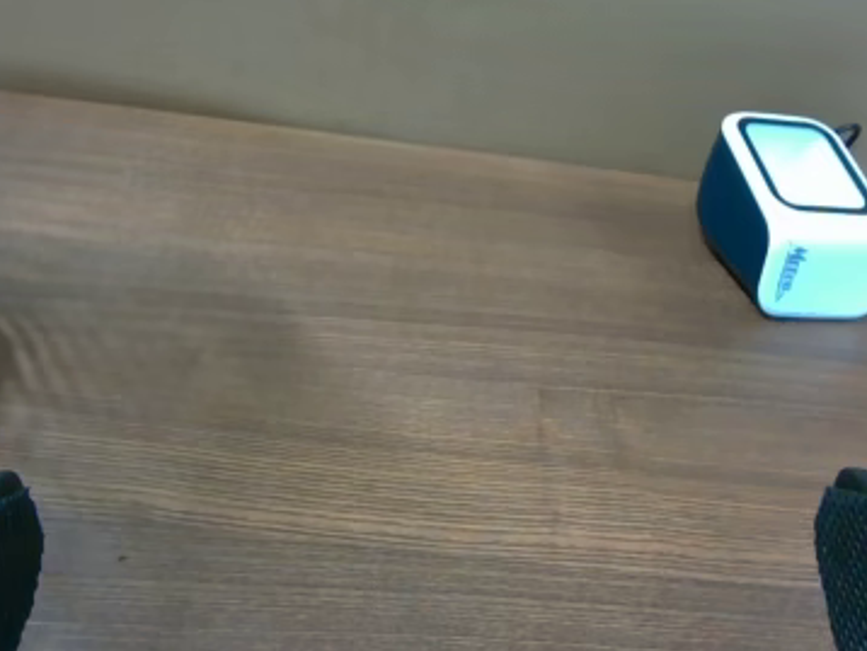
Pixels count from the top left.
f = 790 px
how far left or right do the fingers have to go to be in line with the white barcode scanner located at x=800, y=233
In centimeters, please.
right 21

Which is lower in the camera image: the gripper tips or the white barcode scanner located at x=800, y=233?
the gripper tips

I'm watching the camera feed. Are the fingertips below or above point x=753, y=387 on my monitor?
below

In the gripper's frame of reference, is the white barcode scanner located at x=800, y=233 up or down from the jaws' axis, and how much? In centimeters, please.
down 13

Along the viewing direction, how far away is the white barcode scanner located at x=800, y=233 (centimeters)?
45

